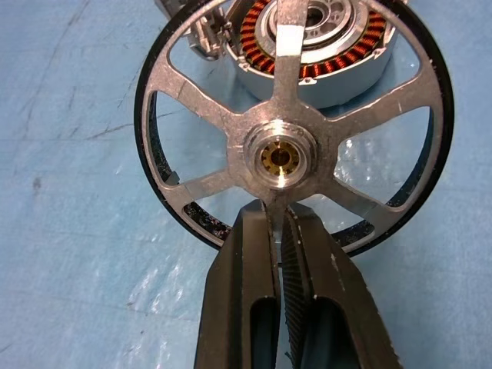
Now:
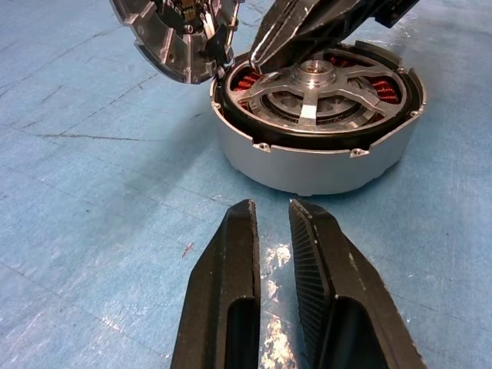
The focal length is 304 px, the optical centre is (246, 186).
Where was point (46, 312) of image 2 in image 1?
[182, 257]
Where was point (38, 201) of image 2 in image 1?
[125, 189]
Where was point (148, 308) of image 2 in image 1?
hidden
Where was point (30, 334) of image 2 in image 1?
[181, 272]
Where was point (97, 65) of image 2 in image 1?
[93, 55]
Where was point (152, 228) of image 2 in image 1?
hidden
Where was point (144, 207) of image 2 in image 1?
[208, 164]
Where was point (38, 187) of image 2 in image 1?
[118, 179]
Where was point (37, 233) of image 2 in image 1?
[141, 211]
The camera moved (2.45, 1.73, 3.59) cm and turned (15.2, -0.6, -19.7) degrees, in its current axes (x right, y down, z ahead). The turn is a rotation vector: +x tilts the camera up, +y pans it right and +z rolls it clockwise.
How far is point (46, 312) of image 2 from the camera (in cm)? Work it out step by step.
Same point in image 1: (182, 257)
Lens distortion: small
With the camera's turn undone = (182, 257) rotated by (-15.2, 0.6, 19.7) degrees = (143, 319)
Disparity in x = 143 − 46 = 97 px
Pixels from centre = 143 − 246 = -103 px
Depth = (focal length × move right − pixels from centre × move ahead) / disparity = (304 × 2.45 − (-103) × 3.59) / 97 = (744.8 − (-369.77)) / 97 = 1114.57 / 97 = 11.5 cm
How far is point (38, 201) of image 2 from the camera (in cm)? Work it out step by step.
Same point in image 1: (125, 189)
Lens distortion: small
With the camera's turn undone = (125, 189) rotated by (-15.2, 0.6, 19.7) degrees = (119, 228)
Disparity in x = 119 − 38 = 81 px
Pixels from centre = 119 − 246 = -127 px
Depth = (focal length × move right − pixels from centre × move ahead) / disparity = (304 × 2.45 − (-127) × 3.59) / 81 = (744.8 − (-455.93)) / 81 = 1200.73 / 81 = 14.8 cm
